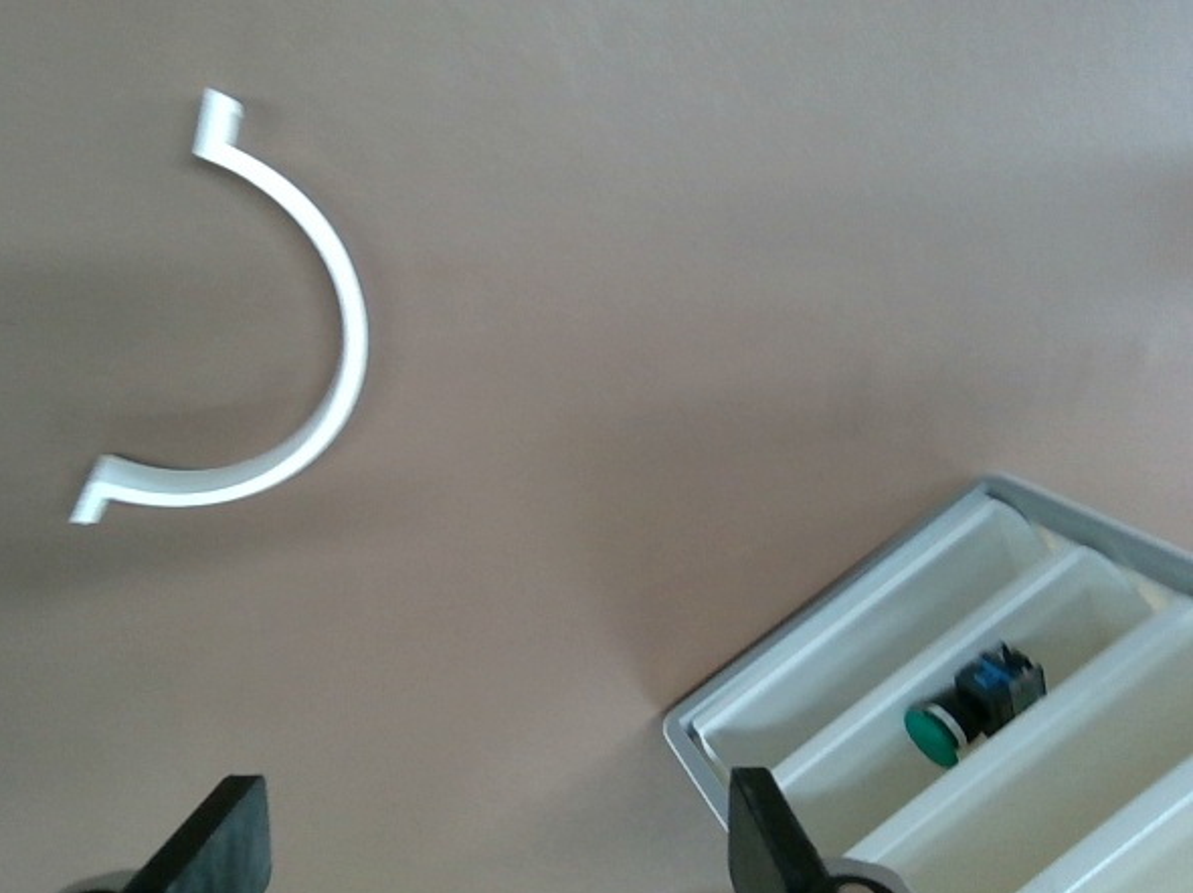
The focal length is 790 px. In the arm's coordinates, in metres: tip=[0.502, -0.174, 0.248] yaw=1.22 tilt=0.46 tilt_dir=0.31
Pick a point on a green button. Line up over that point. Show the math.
Green button: at (965, 706)
Going straight down, the gripper lands at: (377, 405)
Offset right in the image ≈ 0.306 m
Offset up in the image ≈ -0.184 m
Image right, in the arm's axes = (cos(yaw), sin(yaw)) = (cos(1.22), sin(1.22)) = (0.344, 0.939)
Image up, in the arm's axes = (-sin(yaw), cos(yaw)) = (-0.939, 0.344)
Move = offset right × image right + offset up × image up = 0.306 × (0.344, 0.939) + (-0.184) × (-0.939, 0.344) = (0.278, 0.224) m
Target = tip + move = (0.502, -0.174) + (0.278, 0.224) = (0.780, 0.050) m
Distance to move = √(0.278² + 0.224²) = 0.357 m
Lined up already (within 0.02 m)? 0.357 ≥ 0.02, so no
